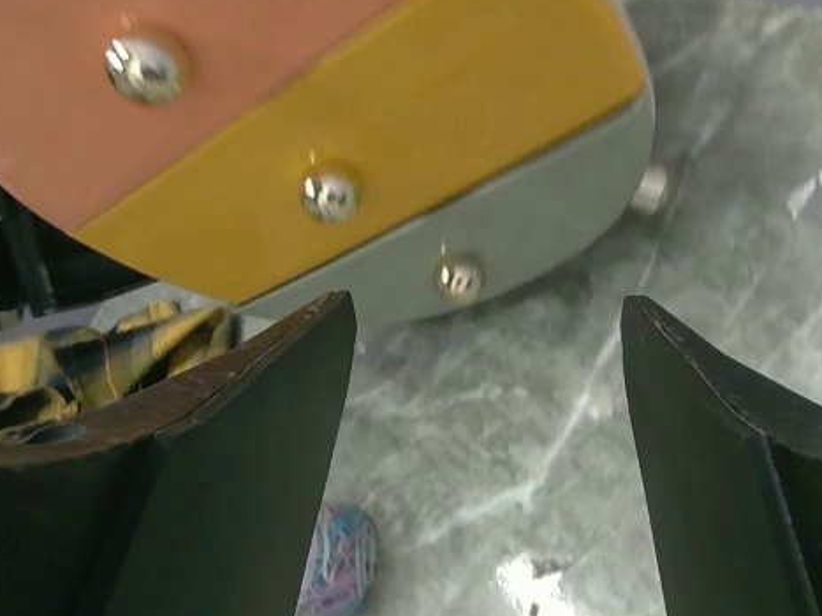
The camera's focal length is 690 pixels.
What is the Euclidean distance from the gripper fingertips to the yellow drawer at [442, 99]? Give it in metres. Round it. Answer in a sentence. The yellow drawer at [442, 99] is located 0.10 metres from the end effector's fingertips.
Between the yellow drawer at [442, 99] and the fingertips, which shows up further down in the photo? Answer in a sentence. The fingertips are further down in the photo.
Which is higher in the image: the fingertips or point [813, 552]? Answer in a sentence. In the image, the fingertips appear higher than point [813, 552].
